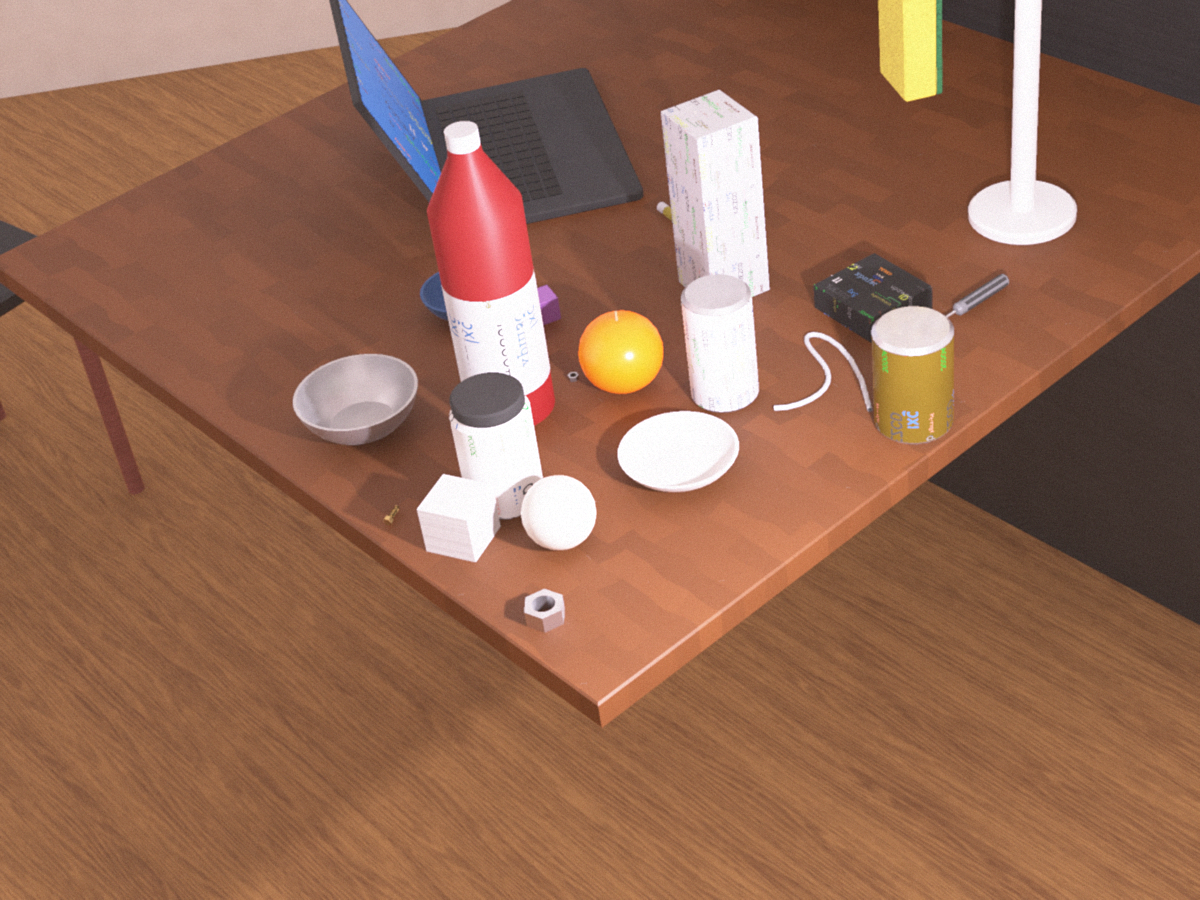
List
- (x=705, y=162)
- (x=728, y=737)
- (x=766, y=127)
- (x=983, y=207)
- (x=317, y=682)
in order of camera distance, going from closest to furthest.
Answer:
(x=705, y=162) < (x=983, y=207) < (x=766, y=127) < (x=728, y=737) < (x=317, y=682)

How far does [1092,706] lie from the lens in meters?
2.510

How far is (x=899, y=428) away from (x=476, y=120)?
0.806 meters

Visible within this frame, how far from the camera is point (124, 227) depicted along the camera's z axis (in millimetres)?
2225

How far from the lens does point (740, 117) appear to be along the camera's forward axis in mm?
1845

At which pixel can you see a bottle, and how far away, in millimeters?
(488, 270), 1716 millimeters

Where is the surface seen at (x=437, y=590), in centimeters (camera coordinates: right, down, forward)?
(-14.5, 12.5, 167.5)

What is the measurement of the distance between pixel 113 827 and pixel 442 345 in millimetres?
983

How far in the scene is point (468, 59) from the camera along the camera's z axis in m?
2.460

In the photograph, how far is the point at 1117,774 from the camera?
2.417 meters

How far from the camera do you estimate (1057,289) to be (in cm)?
191.3

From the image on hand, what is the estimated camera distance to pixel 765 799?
2451 mm

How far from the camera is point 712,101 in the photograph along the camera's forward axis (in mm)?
1876

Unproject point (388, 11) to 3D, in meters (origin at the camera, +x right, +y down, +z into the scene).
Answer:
(-0.481, -0.997, 4.275)

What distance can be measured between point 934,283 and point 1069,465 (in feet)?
2.574

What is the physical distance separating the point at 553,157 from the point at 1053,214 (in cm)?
58.6

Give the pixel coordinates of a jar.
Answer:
(496, 437)

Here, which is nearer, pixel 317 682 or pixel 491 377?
pixel 491 377

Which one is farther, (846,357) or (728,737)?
(728,737)
